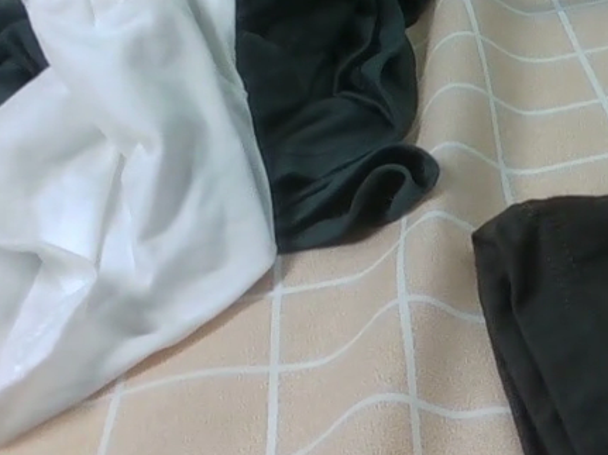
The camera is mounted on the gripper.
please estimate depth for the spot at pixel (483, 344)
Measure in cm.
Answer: Approximately 37.8 cm.
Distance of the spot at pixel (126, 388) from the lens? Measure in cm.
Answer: Approximately 39.7 cm.
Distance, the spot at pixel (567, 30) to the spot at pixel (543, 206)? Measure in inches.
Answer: Approximately 5.4 in.
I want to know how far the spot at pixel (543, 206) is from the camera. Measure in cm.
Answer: Approximately 41.5 cm.
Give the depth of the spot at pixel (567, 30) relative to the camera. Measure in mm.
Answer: Approximately 525 mm.
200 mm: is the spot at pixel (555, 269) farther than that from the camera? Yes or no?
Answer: Yes.
